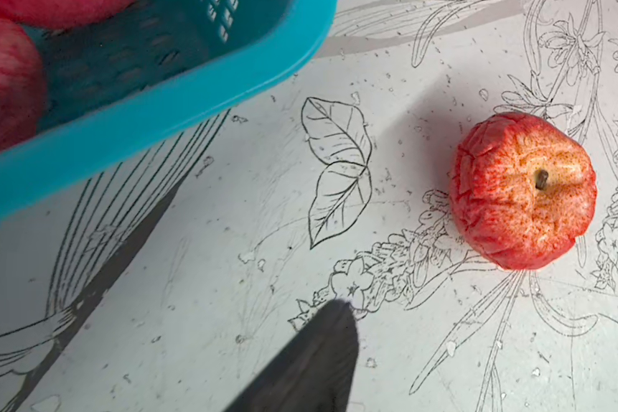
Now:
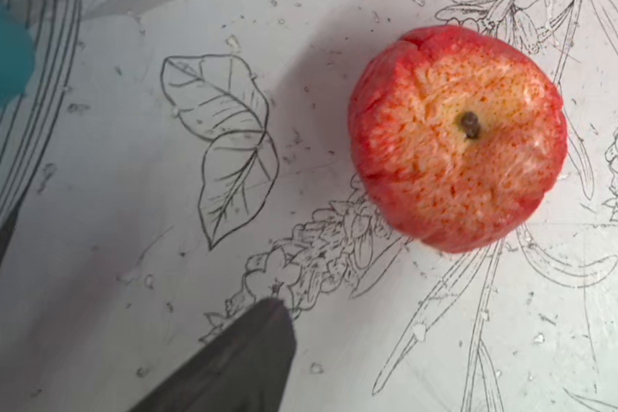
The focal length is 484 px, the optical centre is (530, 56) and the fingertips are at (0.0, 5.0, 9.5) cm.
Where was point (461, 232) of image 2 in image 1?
[533, 247]
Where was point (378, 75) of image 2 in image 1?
[489, 134]
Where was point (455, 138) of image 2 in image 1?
[532, 185]
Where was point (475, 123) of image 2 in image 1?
[543, 179]
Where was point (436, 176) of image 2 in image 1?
[521, 206]
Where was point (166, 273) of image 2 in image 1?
[275, 260]
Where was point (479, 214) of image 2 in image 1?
[545, 237]
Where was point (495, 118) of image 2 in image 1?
[558, 177]
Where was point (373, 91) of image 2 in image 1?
[486, 144]
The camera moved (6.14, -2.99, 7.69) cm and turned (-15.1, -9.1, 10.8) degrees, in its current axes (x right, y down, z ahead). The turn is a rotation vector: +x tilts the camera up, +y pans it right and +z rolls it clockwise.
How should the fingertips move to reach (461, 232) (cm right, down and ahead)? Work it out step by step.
In image 1: (533, 247)
Lens distortion: small
With the camera's turn undone = (533, 247) rotated by (15.1, 9.1, -10.8) degrees = (631, 102)
Disparity in x = 631 - 461 = 170 px
Pixels from centre = 631 - 530 = 101 px
Depth = (focal length · move right - pixels from centre · move ahead) / disparity = (484 · 6.14 - 101 · 7.69) / 170 = (2971.76 - 776.69) / 170 = 2195.07 / 170 = 12.9 cm
Right of the camera ≈ -1.8 cm
Down from the camera ≈ 4.4 cm
Offset = (right, down, depth) - fingertips = (-1.8, 4.4, 12.9) - (0.0, 5.0, 9.5) = (-1.8, -0.6, 3.4) cm
Between the fingers? no
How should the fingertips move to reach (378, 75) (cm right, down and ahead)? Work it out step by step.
In image 1: (489, 134)
Lens distortion: small
With the camera's turn undone = (489, 134) rotated by (15.1, 9.1, -10.8) degrees = (569, 5)
Disparity in x = 569 - 378 = 191 px
Pixels from centre = 569 - 530 = 39 px
Depth = (focal length · move right - pixels from centre · move ahead) / disparity = (484 · 6.14 - 39 · 7.69) / 191 = (2971.76 - 299.91) / 191 = 2671.85 / 191 = 14.0 cm
Right of the camera = (x - centre x) · depth / focal length = (378 - 530) · 14.0 / 484 = -4.4 cm
Down from the camera = (y - centre y) · depth / focal length = (75 - 56) · 14.0 / 484 = 0.5 cm
Offset = (right, down, depth) - fingertips = (-4.4, 0.5, 14.0) - (0.0, 5.0, 9.5) = (-4.4, -4.5, 4.5) cm
Between the fingers? no
